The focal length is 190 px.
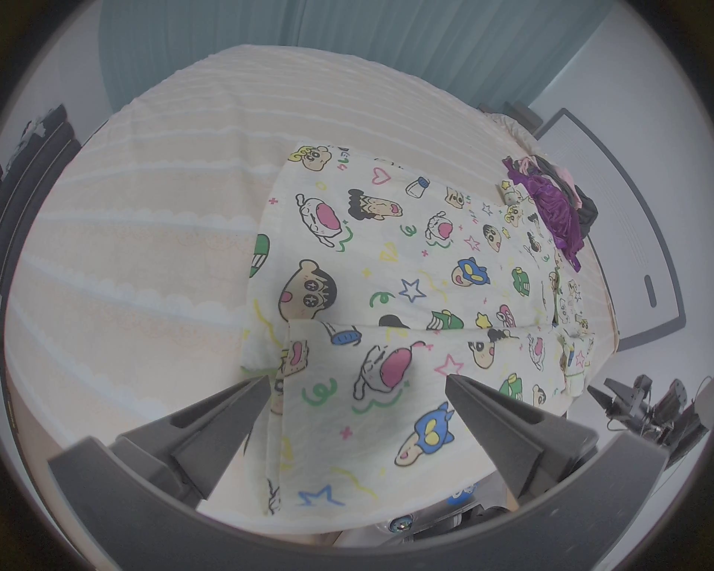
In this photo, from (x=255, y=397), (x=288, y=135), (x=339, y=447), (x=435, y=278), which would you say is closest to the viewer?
(x=255, y=397)

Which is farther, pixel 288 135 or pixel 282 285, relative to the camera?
pixel 288 135

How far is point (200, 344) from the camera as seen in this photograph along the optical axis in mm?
107

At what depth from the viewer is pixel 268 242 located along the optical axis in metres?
0.149

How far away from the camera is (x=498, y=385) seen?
0.490 feet

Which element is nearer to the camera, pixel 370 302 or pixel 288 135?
pixel 370 302

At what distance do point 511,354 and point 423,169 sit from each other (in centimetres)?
27.8

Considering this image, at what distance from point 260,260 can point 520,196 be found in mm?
555

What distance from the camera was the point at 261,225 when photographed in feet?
0.503

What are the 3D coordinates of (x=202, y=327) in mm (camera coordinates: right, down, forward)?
(-107, 29, 112)

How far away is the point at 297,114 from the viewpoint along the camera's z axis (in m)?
0.237

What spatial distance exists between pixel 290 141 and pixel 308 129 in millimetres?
46

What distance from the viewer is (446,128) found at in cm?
39.5

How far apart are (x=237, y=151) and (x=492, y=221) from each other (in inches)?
15.02

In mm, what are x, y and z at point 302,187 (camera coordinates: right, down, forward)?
(-55, -101, 182)

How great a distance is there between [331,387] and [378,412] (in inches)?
1.42

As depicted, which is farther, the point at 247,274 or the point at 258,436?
the point at 247,274

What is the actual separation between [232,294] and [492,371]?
23.6 centimetres

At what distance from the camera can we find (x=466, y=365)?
0.483 ft

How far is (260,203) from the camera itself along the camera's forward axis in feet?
0.530

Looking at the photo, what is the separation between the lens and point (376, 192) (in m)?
0.210

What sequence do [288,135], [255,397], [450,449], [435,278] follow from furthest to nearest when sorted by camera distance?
[288,135] > [435,278] > [450,449] > [255,397]

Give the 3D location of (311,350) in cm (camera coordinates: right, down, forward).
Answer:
(-2.8, 4.1, 11.8)
